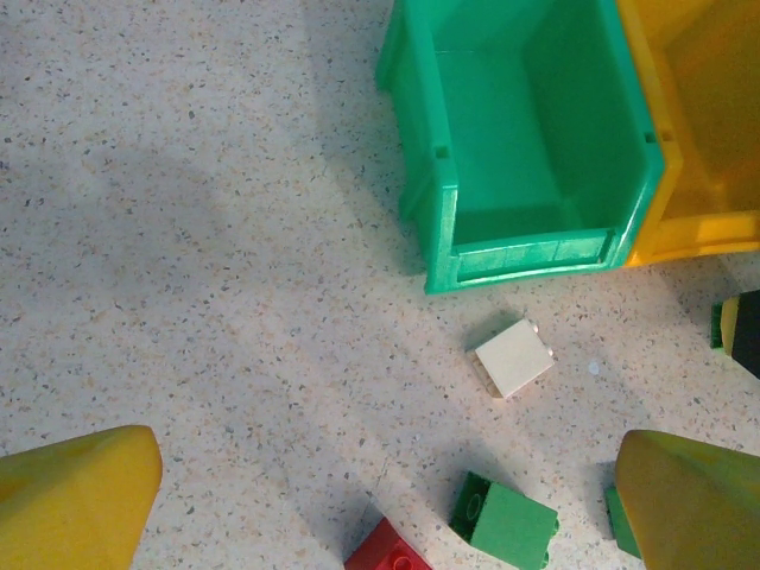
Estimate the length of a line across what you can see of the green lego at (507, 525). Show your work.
Actual size ≈ 4.8 cm
Edge pixels: (457, 502), (547, 544)
Apparent size = √((547 − 457)² + (544 − 502)²) = 99 px
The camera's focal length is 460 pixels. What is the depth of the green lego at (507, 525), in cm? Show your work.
Distance from the camera = focal length × actual size ÷ apparent size = 460 × 4.8 ÷ 99 = 22.3 cm
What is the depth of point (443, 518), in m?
0.250
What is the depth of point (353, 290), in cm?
27.0
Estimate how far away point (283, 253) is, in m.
0.268
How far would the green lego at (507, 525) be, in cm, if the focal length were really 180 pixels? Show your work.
Distance from the camera = focal length × actual size ÷ apparent size = 180 × 4.8 ÷ 99 = 8.7 cm
